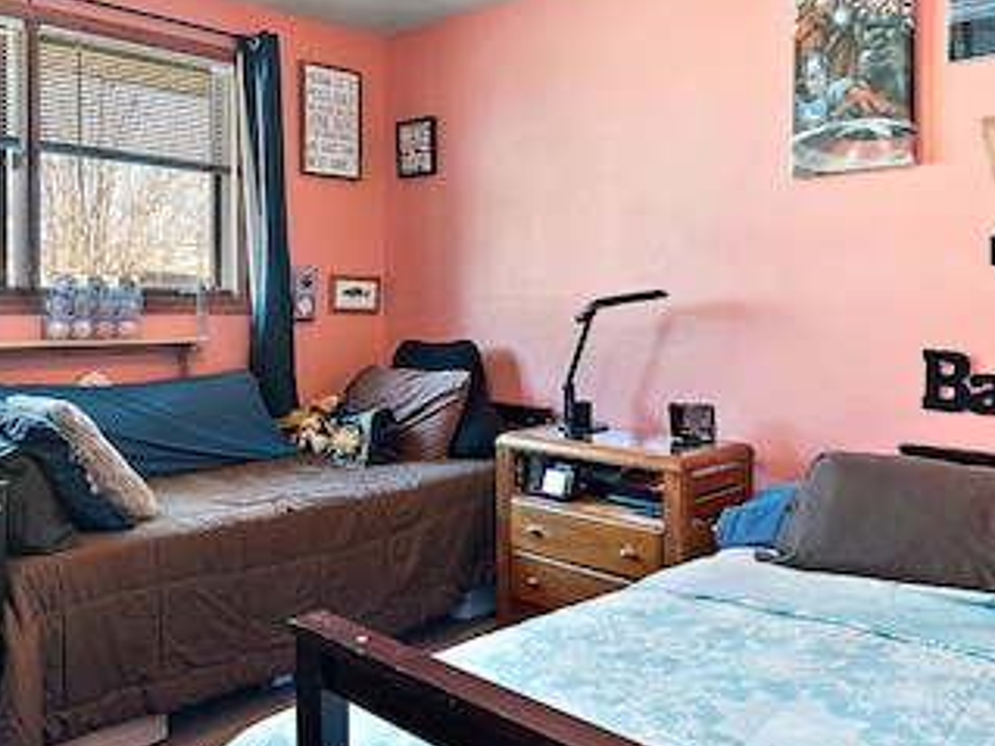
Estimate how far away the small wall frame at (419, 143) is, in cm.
419.9
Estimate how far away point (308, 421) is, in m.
3.73
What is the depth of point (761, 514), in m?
2.50
